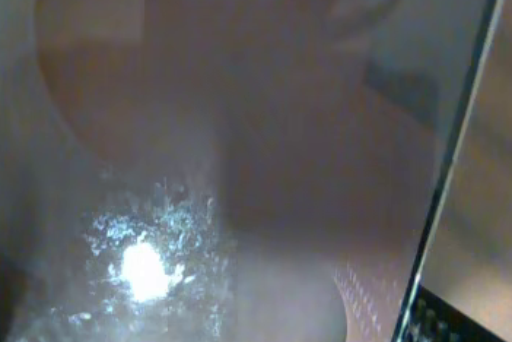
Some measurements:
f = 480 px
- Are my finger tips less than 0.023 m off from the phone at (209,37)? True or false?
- False.
